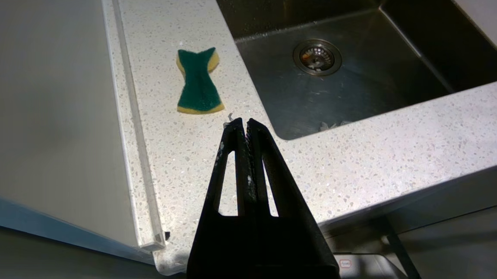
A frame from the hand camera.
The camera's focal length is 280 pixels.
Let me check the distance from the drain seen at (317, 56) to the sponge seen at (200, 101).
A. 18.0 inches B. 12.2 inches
A
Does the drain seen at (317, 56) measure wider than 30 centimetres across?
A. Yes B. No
B
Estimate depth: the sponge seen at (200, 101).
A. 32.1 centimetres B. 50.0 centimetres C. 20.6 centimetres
A
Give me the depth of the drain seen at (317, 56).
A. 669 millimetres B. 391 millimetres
A
